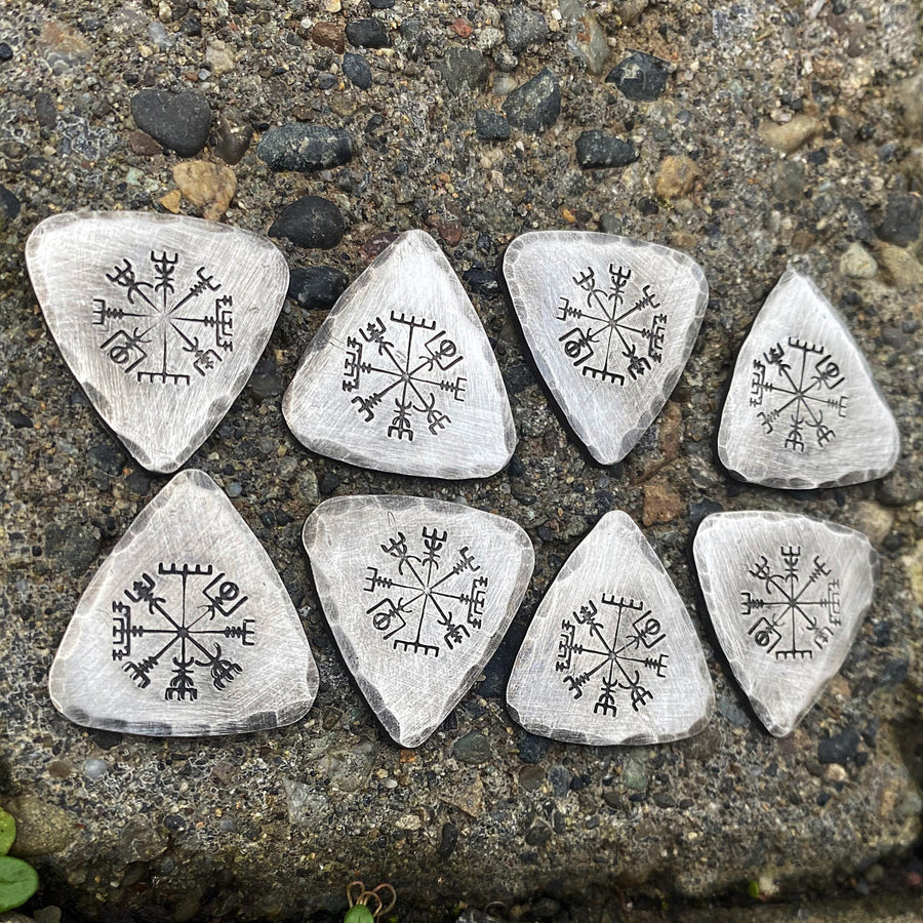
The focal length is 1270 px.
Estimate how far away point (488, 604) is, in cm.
15.0
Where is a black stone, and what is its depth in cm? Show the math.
Pixel: (305, 148)
Opposite edges: (256, 149), (352, 147)
Apparent size = sqrt((352 - 256)^2 + (149 - 147)^2) = 96 px
True size ≈ 1.1 cm
Depth = focal length * true size / apparent size = 1270 * 1.1 / 96 = 14.6 cm
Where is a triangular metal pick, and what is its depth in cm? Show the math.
Pixel: (186, 628)
Opposite edges: (136, 732), (237, 513)
Apparent size = sqrt((237 - 136)^2 + (732 - 513)^2) = 241 px
True size ≈ 2.7 cm
Depth = focal length * true size / apparent size = 1270 * 2.7 / 241 = 14.2 cm
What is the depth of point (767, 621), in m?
0.162
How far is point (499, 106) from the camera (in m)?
0.157
